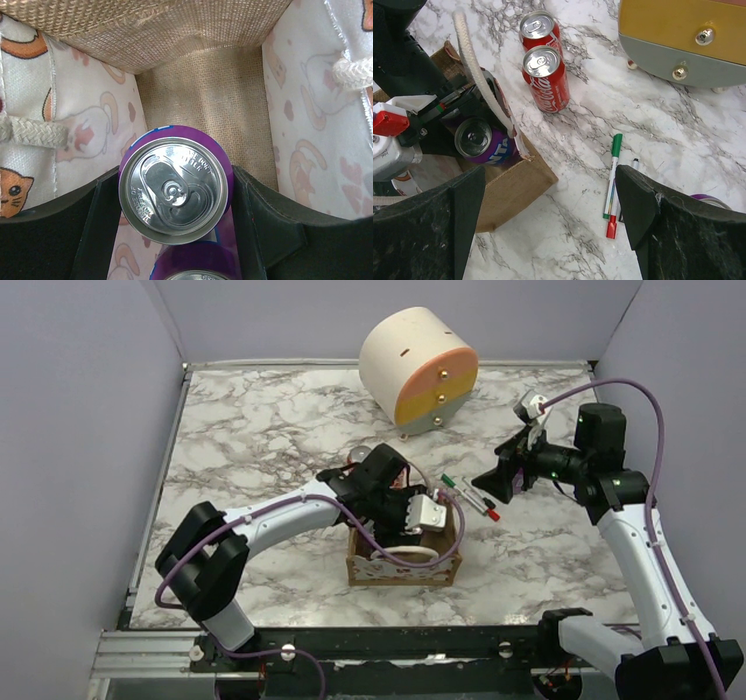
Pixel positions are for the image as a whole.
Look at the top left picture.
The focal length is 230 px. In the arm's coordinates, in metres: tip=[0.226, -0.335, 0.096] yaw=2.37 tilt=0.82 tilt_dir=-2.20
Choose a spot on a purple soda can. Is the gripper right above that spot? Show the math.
Purple soda can: pixel (173, 189)
Where the gripper would land: (177, 171)
Gap right in the picture ≈ 0.006 m
Gap up in the picture ≈ -0.001 m
Picture right, in the arm's axes = (cos(yaw), sin(yaw)) = (cos(2.37), sin(2.37)) = (-0.717, 0.697)
Picture up, in the arm's axes = (-sin(yaw), cos(yaw)) = (-0.697, -0.717)
Move = gap right × picture right + gap up × picture up = 0.006 × (-0.717, 0.697) + (-0.001) × (-0.697, -0.717) = (-0.004, 0.005) m
Goal = tip + move = (0.226, -0.335) + (-0.004, 0.005) = (0.222, -0.330) m
Length of the move = √((-0.004)² + 0.005²) = 0.006 m
Lined up (within 0.02 m)? 0.006 < 0.02, so yes
